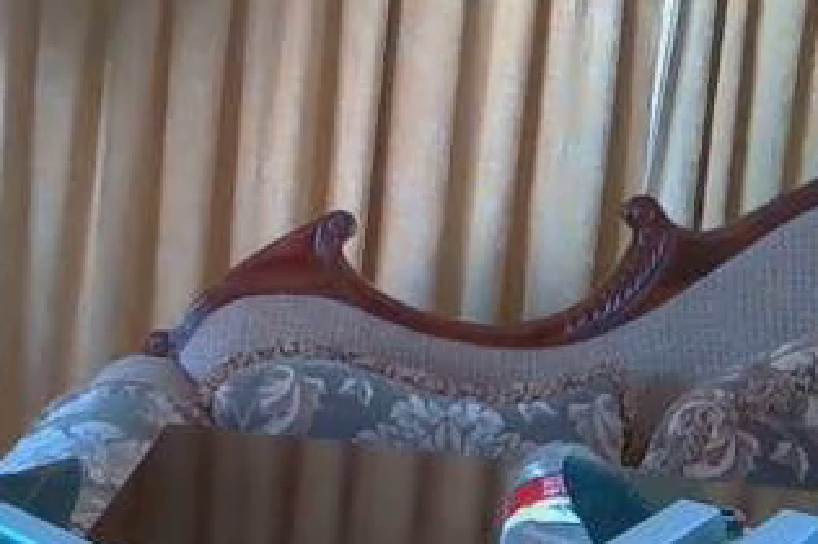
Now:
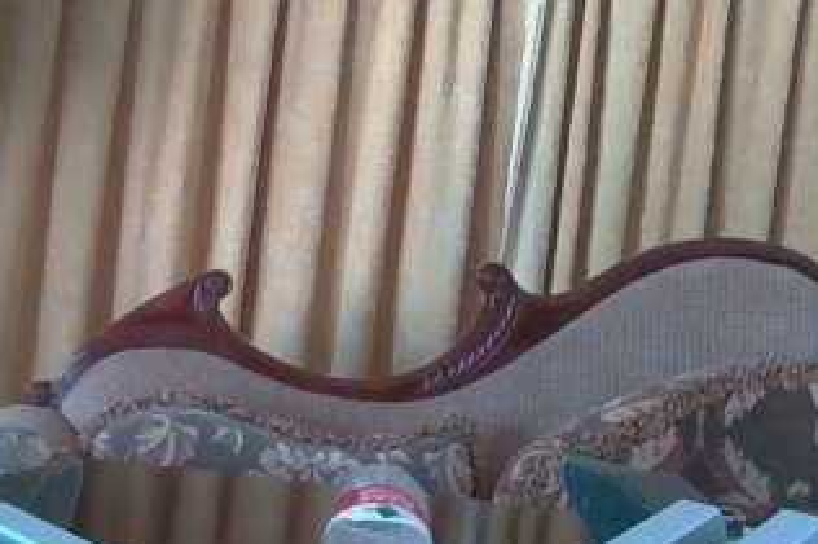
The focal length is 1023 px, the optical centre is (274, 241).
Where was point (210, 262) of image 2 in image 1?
[332, 203]
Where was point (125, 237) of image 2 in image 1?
[241, 178]
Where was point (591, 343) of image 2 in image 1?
[755, 282]
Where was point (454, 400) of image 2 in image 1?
[601, 345]
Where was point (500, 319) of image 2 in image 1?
[650, 257]
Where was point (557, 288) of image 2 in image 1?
[709, 222]
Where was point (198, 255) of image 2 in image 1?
[318, 195]
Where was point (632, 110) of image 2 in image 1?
[794, 22]
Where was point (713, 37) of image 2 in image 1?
out of view
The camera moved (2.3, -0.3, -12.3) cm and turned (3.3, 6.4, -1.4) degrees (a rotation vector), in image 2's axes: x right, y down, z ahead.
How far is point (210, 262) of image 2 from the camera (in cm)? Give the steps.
Match in image 1: (332, 203)
Lens distortion: small
Corrected for the turn = (332, 203) rotated by (-3.3, -6.4, 1.4) degrees = (218, 262)
Parallax in x = 218 - 210 = 8 px, too small to triangulate
Depth by eye ≈ 251.7 cm
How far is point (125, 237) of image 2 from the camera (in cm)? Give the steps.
Match in image 1: (241, 178)
Lens distortion: small
Corrected for the turn = (241, 178) rotated by (-3.3, -6.4, 1.4) degrees = (127, 235)
Parallax in x = 127 - 125 = 2 px, too small to triangulate
Depth by eye ≈ 258.3 cm
